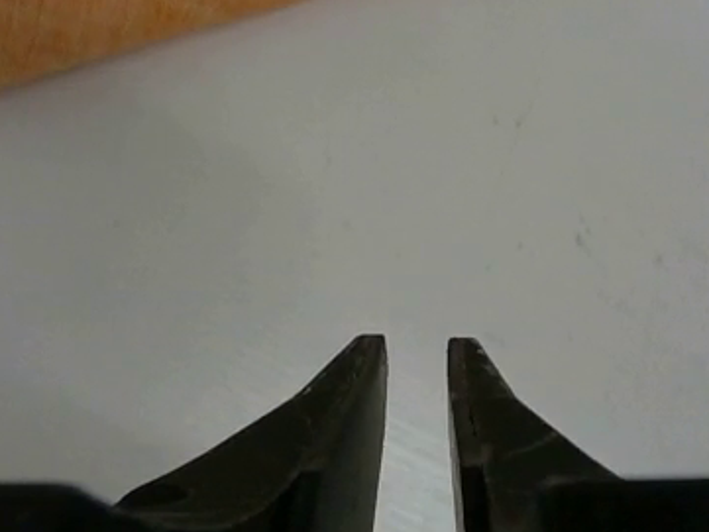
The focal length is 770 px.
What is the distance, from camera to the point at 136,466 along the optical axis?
0.260m

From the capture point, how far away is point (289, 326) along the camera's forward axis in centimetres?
28.7

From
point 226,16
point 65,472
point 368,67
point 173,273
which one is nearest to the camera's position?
point 65,472

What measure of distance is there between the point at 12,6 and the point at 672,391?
0.290 metres

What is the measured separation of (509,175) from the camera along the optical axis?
0.334 m

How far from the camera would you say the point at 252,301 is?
0.938 ft

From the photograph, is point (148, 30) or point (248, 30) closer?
point (148, 30)

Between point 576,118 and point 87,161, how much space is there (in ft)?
0.698

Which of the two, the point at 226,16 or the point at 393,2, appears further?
the point at 393,2

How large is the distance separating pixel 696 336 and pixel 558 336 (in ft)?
0.232

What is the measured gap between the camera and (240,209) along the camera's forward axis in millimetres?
294

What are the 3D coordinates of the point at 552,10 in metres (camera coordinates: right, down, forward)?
(0.097, -0.126, 0.368)

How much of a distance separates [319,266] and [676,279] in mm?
169

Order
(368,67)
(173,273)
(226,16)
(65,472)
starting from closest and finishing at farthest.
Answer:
(65,472) → (173,273) → (226,16) → (368,67)

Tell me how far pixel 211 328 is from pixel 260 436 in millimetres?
187

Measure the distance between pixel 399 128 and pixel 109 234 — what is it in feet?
0.400

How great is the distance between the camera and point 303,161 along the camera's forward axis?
12.07 inches

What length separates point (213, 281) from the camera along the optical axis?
28.4 centimetres

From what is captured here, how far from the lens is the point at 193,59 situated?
305mm

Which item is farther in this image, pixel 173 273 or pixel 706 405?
pixel 706 405

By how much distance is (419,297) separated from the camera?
305 millimetres

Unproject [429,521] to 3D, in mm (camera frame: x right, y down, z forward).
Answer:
(28, 94, 282)

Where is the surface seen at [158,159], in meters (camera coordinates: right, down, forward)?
(-0.070, -0.038, 0.290)
